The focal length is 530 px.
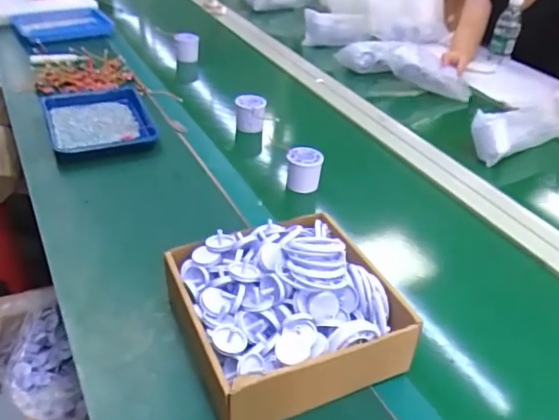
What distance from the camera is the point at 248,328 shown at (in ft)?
1.637

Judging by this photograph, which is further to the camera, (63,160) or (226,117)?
(226,117)

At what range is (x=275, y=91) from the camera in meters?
1.267

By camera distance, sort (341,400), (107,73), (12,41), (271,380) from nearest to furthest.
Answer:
1. (271,380)
2. (341,400)
3. (107,73)
4. (12,41)

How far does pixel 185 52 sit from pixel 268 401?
901 millimetres

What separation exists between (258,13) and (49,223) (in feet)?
3.510

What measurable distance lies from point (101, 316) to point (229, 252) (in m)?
0.164

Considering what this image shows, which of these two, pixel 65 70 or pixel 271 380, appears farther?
pixel 65 70

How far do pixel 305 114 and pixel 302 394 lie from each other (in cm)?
80.9

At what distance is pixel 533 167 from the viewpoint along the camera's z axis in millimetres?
975

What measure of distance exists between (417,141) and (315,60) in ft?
1.374

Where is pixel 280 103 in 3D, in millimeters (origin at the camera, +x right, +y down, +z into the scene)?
(2, -260, 1281)

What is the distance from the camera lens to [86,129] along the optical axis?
0.875m

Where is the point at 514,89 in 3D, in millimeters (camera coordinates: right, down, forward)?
(593, -304, 1310)

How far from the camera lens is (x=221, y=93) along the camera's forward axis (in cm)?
161.2

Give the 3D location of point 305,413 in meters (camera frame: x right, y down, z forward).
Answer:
(0.024, 0.188, 0.494)

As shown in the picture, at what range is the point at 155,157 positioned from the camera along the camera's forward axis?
0.836 m

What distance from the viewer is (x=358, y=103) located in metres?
1.072

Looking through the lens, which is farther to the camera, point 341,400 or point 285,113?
point 285,113

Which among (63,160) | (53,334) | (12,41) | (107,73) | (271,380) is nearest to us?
(271,380)

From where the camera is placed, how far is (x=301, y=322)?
48.7cm

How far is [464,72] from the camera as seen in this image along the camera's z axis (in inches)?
48.60

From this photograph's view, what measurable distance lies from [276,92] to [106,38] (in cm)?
40.8
